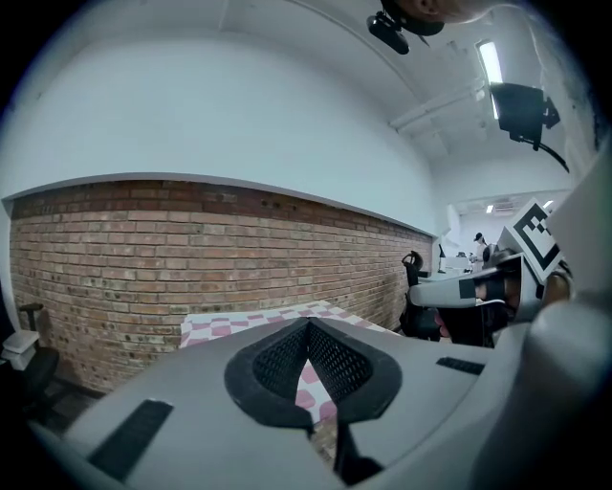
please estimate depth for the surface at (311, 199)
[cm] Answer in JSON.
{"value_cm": 87.3}
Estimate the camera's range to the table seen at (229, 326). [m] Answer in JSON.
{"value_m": 0.555}
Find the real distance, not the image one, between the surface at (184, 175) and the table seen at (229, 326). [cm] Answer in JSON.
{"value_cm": 70.7}
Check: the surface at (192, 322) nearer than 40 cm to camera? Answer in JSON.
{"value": false}
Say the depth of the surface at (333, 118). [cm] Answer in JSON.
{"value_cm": 89.7}
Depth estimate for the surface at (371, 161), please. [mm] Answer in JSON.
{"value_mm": 1108}
